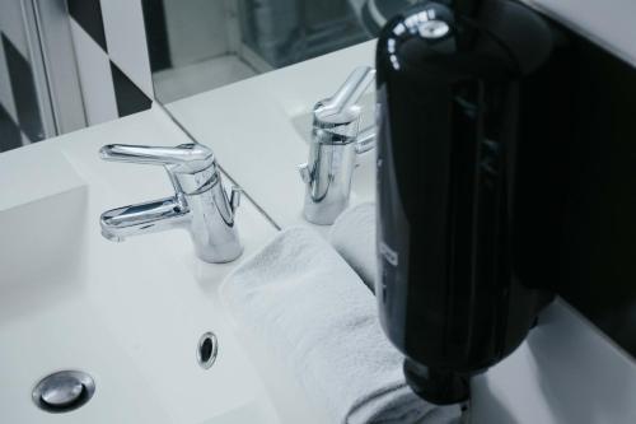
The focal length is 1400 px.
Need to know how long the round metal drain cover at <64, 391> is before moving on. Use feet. Roughly 0.2 ft at its longest.
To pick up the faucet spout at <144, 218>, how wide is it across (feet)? I'd put it at 0.1 ft.
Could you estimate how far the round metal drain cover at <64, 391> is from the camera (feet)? Maybe 4.4 ft.
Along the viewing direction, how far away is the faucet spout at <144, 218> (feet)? About 4.3 ft from the camera.
